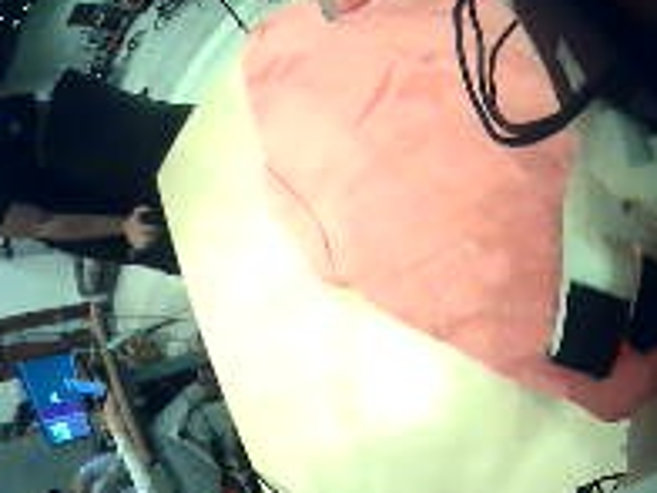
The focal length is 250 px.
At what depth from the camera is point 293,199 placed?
26.5 cm

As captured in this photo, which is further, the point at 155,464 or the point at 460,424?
the point at 155,464

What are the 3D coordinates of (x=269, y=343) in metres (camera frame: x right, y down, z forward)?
(-0.075, 0.123, 0.302)

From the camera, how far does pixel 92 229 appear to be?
22.87 inches

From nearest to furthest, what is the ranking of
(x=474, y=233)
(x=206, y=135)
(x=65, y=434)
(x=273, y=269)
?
1. (x=474, y=233)
2. (x=273, y=269)
3. (x=206, y=135)
4. (x=65, y=434)

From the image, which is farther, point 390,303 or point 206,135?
point 206,135

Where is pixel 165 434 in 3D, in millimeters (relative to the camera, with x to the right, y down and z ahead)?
(-624, 683, 636)

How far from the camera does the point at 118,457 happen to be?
580 millimetres

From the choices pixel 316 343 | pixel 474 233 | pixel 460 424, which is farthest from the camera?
pixel 316 343

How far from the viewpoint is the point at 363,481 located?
206 millimetres

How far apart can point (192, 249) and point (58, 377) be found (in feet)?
4.827

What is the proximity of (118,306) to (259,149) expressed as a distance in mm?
4058

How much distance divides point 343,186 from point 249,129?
214 millimetres

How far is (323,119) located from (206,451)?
117.9cm

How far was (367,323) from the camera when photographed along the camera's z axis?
240mm

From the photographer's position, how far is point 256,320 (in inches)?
12.47

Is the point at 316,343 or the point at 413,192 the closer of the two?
the point at 413,192

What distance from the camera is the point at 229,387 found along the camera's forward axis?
339mm

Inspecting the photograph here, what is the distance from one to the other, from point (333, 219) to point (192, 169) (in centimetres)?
33.8

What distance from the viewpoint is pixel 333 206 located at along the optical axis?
0.758ft

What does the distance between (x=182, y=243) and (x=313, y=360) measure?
1.119 feet

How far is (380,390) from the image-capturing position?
0.221 metres

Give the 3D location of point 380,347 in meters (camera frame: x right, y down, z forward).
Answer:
(0.053, 0.093, 0.230)
